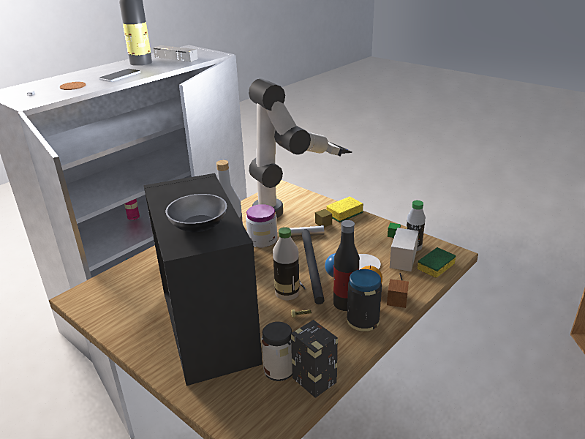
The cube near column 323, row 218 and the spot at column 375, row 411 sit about 2.7 feet from each other.
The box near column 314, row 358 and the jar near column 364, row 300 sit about 0.7 feet from each other.
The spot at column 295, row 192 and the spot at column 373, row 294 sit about 2.4 feet from each other.
